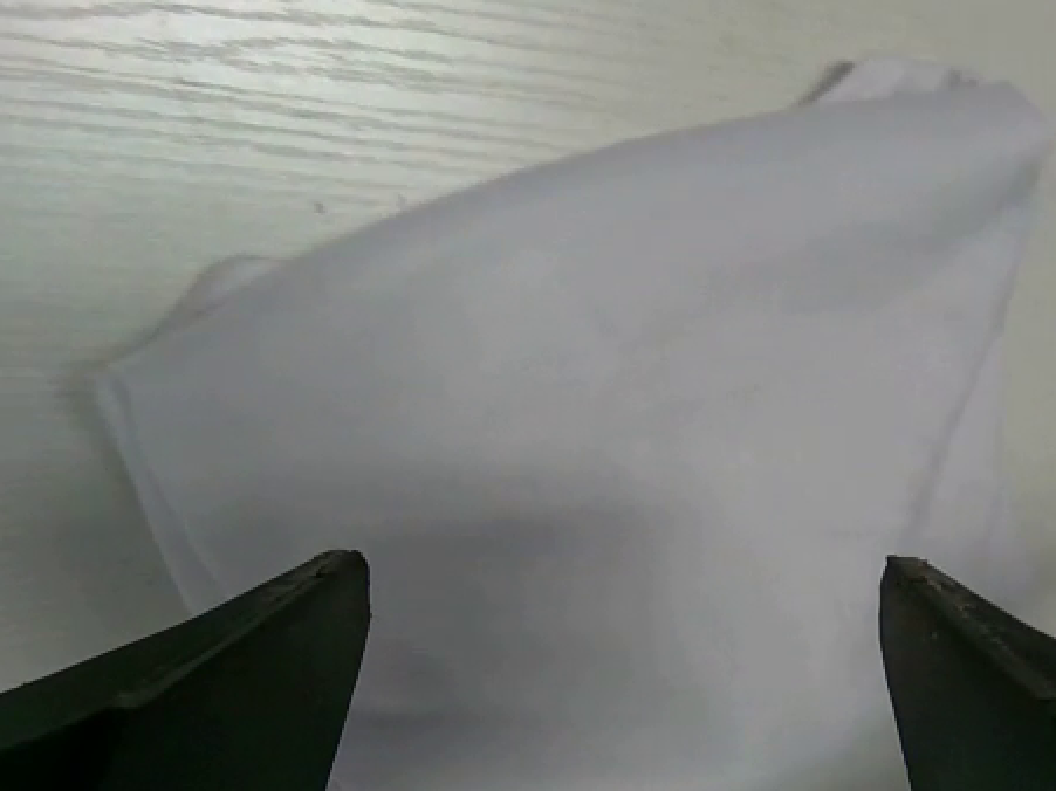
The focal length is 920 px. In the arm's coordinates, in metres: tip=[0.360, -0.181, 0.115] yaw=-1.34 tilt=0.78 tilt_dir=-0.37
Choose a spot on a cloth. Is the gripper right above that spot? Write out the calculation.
Cloth: at (626, 403)
Spot straight below the gripper: (440, 448)
Gap right in the image ≈ 0.052 m
Gap up in the image ≈ 0.007 m
Image right, in the arm's axes = (cos(yaw), sin(yaw)) = (cos(-1.34), sin(-1.34)) = (0.229, -0.973)
Image up, in the arm's axes = (-sin(yaw), cos(yaw)) = (0.973, 0.229)
Move = gap right * image right + gap up * image up = 0.052 * (0.229, -0.973) + 0.007 * (0.973, 0.229) = (0.019, -0.049) m
Target = tip + move = (0.360, -0.181) + (0.019, -0.049) = (0.379, -0.230) m
Length of the move = sqrt(0.019^2 + (-0.049)^2) = 0.053 m
Lined up (within 0.02 m)? 0.053 >= 0.02, so no
